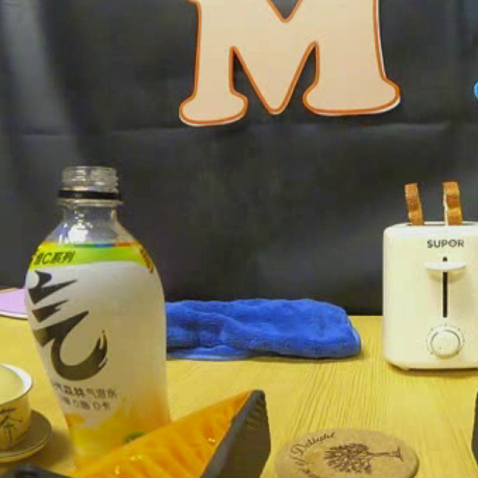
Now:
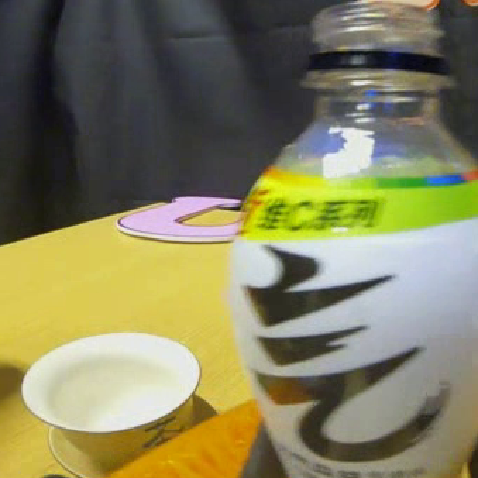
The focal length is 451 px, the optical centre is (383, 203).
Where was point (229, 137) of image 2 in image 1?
hidden
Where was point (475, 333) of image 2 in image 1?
[124, 316]
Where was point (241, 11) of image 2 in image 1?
[84, 110]
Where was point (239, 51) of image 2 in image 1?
[79, 147]
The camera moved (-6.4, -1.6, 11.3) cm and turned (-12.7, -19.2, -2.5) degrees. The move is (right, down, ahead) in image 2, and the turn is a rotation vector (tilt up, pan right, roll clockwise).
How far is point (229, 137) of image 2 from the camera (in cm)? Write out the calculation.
Same point in image 1: hidden, so can't triangulate
Depth ≈ 84.1 cm
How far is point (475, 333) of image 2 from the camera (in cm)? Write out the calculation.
Same point in image 1: (124, 316)
Lens distortion: too large to triangulate
Depth ≈ 7.6 cm
